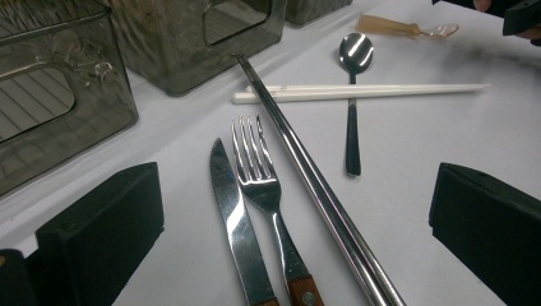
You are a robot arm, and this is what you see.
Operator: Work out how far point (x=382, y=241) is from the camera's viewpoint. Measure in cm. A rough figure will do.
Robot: 16cm
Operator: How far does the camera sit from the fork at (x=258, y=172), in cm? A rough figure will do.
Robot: 18cm
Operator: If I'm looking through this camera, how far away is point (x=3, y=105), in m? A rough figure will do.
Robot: 0.19m
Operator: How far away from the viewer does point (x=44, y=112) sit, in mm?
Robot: 188mm
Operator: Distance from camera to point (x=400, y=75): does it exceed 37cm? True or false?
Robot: false
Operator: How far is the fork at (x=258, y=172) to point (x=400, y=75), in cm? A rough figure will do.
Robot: 20cm
